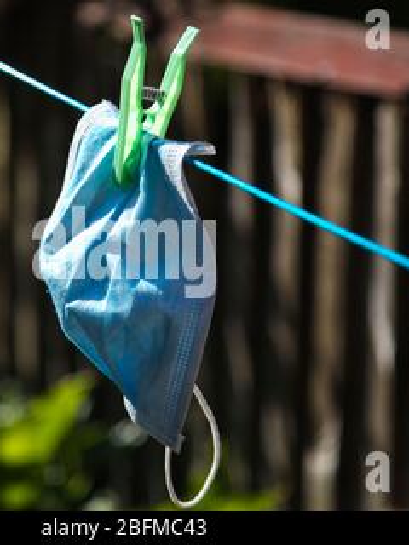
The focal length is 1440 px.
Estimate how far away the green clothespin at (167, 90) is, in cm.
223.9
